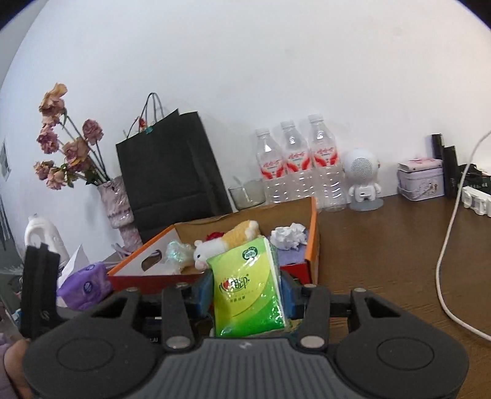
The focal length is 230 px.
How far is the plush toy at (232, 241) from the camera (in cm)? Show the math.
Physical span ≈ 12.6 cm
Endpoints: (193, 257), (259, 231)
Span in the image = √((259 − 193)² + (257 − 231)²) = 71 px
Depth = focal length × physical span / span in the image = 230 × 12.6 / 71 = 40.8 cm
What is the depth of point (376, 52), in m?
0.359
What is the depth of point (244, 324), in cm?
10.4
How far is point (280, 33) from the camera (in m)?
0.408
